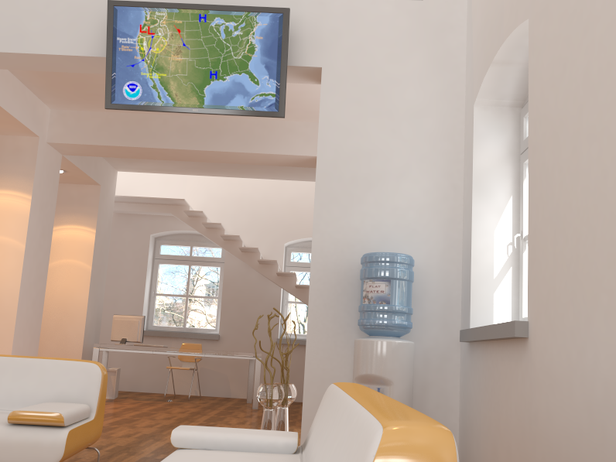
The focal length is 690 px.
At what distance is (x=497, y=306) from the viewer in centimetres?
473

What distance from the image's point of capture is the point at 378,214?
17.0ft

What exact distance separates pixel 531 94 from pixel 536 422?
165cm

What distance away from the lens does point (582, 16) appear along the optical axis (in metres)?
2.91

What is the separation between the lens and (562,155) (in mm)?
3063

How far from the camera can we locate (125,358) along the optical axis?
11313 millimetres

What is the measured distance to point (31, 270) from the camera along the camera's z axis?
7636 millimetres

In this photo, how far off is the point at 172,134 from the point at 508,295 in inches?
179

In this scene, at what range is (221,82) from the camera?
17.2ft

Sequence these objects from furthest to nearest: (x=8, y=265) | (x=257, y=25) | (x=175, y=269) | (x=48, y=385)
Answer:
(x=175, y=269)
(x=8, y=265)
(x=257, y=25)
(x=48, y=385)

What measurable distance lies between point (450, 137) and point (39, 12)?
3.41 m

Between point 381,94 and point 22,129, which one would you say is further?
point 22,129

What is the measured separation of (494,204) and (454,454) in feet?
12.6

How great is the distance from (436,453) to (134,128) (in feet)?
23.6

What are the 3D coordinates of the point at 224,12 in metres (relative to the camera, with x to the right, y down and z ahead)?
(-0.64, -1.65, 5.20)

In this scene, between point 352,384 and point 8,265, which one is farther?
point 8,265

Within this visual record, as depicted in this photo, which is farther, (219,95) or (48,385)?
(219,95)

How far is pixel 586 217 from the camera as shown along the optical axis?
2.74m

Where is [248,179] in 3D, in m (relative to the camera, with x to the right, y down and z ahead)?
(-1.03, -0.89, 11.84)

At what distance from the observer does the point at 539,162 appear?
338 centimetres

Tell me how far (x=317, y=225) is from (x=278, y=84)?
1.12m

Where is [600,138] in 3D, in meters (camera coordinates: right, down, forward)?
(1.12, -0.35, 2.65)

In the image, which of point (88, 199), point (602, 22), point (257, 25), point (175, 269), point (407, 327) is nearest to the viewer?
point (602, 22)
